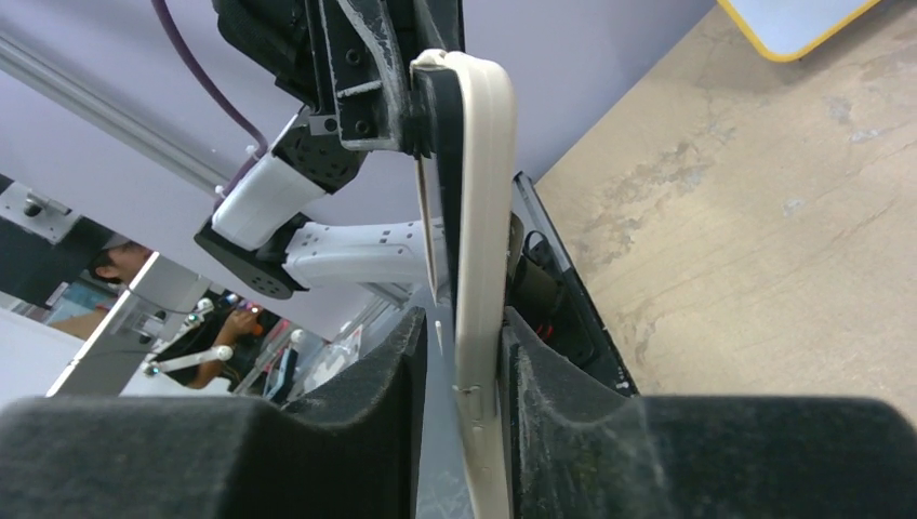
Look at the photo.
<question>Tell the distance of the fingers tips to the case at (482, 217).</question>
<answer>Approx. 0.046 metres.</answer>
